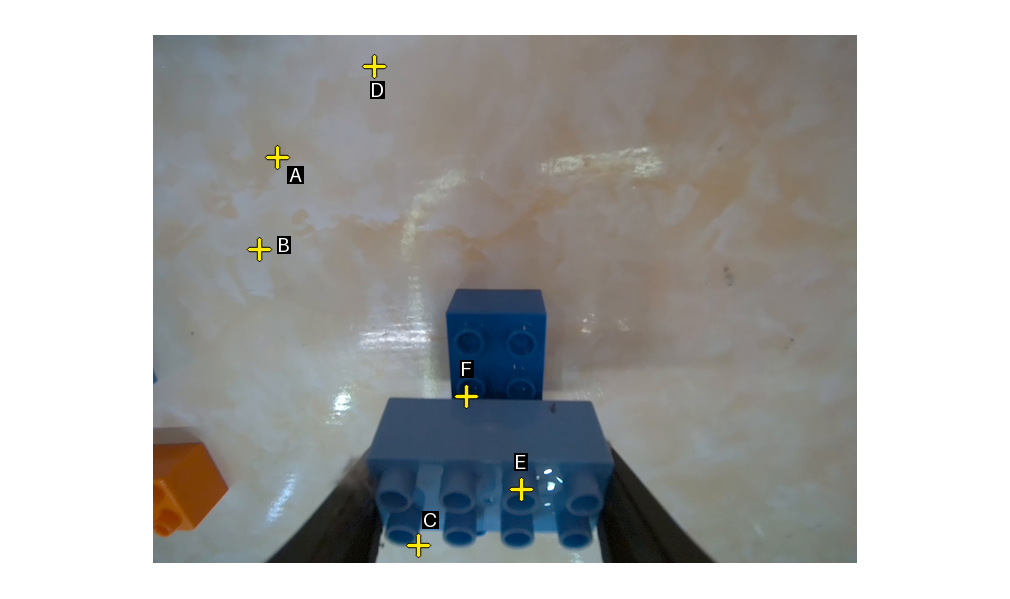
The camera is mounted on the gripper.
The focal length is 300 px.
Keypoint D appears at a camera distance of 86 mm.
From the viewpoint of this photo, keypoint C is 62 mm away.
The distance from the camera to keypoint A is 95 mm.
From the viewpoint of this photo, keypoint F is 100 mm away.
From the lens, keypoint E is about 72 mm away.
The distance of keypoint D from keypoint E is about 118 mm.
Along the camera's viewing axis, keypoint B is 106 mm out.
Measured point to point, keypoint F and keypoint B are 94 mm apart.
